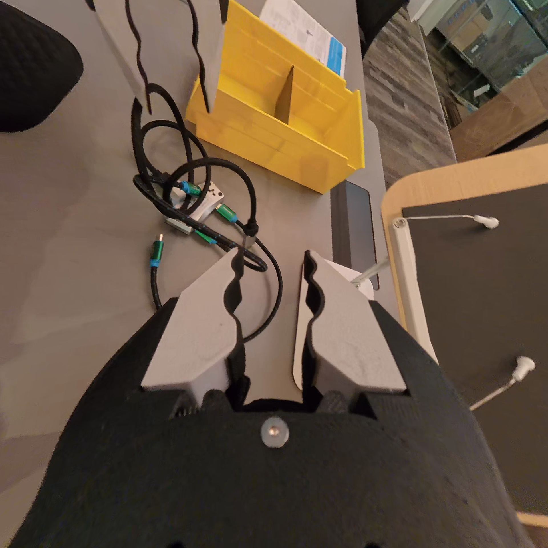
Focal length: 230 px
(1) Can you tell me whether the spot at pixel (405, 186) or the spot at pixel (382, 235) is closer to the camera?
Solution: the spot at pixel (405, 186)
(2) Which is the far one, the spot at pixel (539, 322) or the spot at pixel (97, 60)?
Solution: the spot at pixel (97, 60)
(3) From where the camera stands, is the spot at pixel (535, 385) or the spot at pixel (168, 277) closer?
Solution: the spot at pixel (535, 385)
